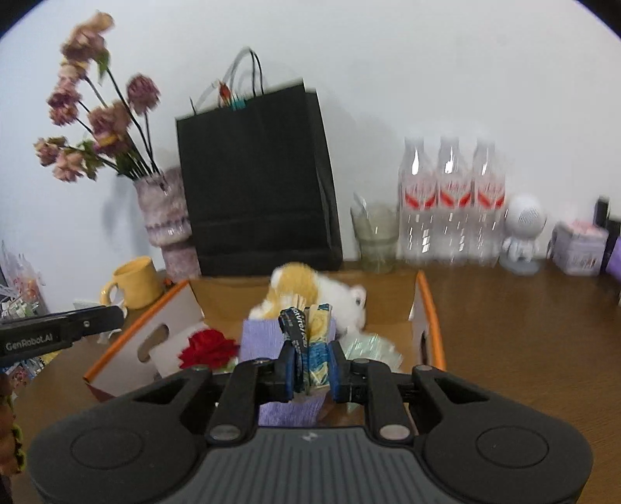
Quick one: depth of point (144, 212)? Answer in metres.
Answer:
I'd say 0.505 metres.
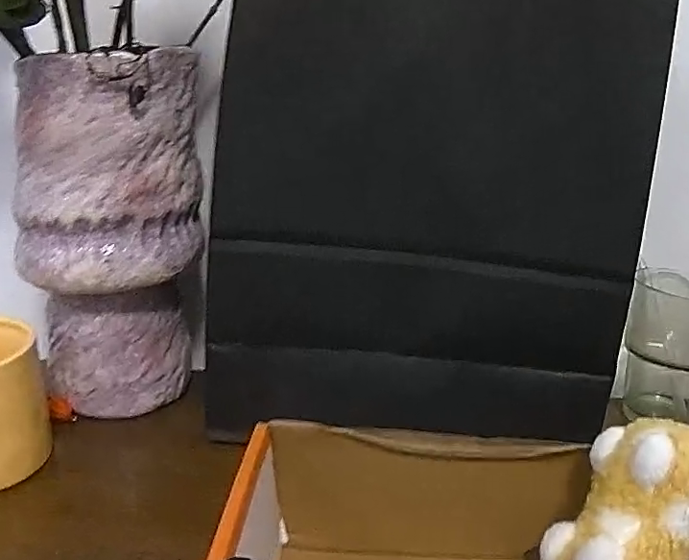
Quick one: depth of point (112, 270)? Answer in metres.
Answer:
I'd say 0.431 metres.
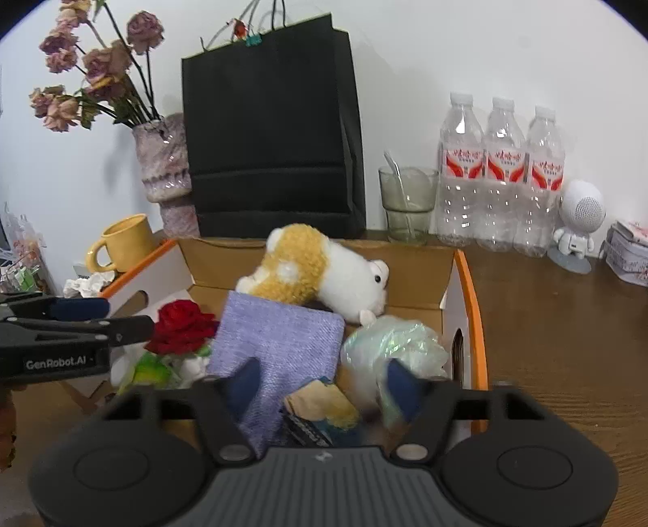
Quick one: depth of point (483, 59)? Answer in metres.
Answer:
I'd say 0.289 metres.
